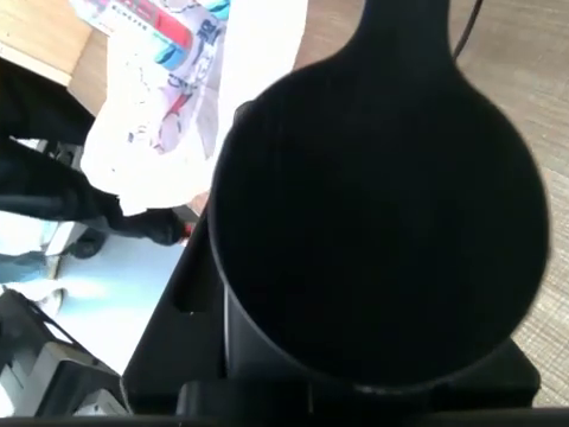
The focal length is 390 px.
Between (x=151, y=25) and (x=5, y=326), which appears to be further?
(x=5, y=326)

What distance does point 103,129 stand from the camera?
0.431 meters

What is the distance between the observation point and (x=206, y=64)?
1.604ft

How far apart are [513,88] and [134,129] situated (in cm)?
39.8

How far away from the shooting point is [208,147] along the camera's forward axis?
1.545ft

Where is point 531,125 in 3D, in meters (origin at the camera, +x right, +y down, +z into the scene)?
(0.176, -0.063, 0.282)

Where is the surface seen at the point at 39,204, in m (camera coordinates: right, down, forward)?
(-0.694, -0.025, 1.049)

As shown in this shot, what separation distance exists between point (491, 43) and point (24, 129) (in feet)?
3.618

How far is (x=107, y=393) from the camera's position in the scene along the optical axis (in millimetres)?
525

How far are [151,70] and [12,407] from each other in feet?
1.748

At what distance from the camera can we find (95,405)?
512 millimetres

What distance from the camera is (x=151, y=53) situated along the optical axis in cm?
43.7

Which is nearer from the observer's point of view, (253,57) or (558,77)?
(558,77)

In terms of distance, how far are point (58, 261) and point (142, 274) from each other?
69.0 centimetres

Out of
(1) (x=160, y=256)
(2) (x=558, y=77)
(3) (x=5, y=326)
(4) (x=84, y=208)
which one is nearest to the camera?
(2) (x=558, y=77)

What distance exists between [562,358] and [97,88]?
68.8 centimetres

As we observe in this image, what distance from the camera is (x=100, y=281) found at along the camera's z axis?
5.527 feet

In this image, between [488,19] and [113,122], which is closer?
[488,19]

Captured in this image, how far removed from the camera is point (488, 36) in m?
0.307

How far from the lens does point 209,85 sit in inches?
19.45

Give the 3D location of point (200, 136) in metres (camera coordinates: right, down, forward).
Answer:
(-0.106, -0.097, 0.482)

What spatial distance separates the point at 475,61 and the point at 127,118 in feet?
1.221

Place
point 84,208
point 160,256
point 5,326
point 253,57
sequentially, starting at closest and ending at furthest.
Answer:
1. point 253,57
2. point 5,326
3. point 84,208
4. point 160,256
